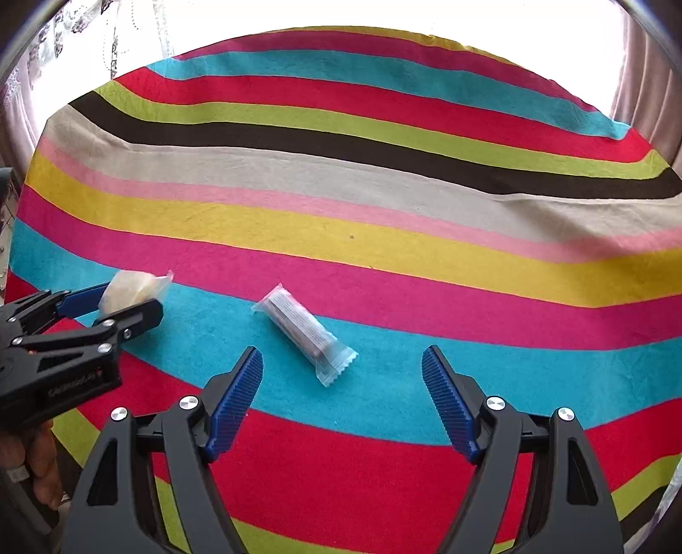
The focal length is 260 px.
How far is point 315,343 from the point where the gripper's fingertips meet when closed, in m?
0.02

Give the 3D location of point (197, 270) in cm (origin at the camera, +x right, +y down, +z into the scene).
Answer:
(-11.1, -1.0, 17.9)

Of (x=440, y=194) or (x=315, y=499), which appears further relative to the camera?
(x=440, y=194)

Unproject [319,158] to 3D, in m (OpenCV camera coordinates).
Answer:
(-0.023, -0.128, 0.248)

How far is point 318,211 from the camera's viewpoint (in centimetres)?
21.4

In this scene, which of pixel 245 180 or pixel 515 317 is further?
pixel 245 180

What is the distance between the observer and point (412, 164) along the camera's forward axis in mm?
252

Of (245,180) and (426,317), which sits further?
(245,180)

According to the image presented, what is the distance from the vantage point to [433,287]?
0.572ft

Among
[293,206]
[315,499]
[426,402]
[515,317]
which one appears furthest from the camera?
[293,206]

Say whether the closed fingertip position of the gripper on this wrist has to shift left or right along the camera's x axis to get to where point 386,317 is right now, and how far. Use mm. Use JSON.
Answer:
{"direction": "right", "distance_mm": 26}

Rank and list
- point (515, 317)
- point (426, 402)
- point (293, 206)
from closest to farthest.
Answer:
point (426, 402) → point (515, 317) → point (293, 206)

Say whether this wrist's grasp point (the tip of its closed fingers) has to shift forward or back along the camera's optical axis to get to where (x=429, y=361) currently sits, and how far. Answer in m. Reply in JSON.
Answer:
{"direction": "back", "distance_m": 0.021}

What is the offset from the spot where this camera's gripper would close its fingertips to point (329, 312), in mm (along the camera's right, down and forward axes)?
(-9, -19, 33)

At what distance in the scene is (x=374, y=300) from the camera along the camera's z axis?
0.17 m

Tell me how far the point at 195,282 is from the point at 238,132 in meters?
0.20

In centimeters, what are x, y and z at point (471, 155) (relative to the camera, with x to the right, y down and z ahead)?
(15.3, -15.3, 25.8)

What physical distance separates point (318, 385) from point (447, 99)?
38.1cm

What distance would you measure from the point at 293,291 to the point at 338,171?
0.454 feet

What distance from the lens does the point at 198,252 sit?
19.0cm

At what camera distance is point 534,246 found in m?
0.20

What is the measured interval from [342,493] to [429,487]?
4.6 centimetres

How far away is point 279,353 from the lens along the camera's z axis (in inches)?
5.74

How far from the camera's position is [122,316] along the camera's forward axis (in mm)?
110

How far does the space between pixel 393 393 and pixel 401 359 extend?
21 millimetres

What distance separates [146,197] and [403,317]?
11.38 inches

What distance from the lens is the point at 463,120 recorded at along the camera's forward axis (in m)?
0.27
